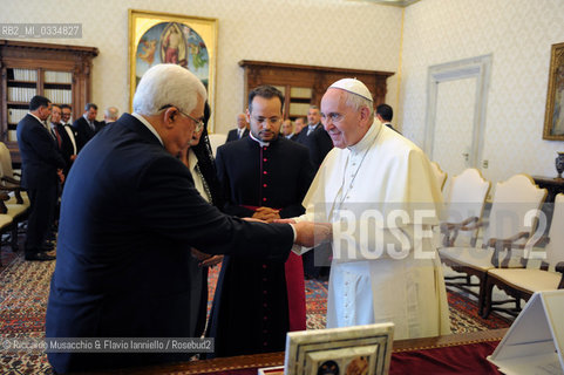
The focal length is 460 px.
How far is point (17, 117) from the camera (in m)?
8.35
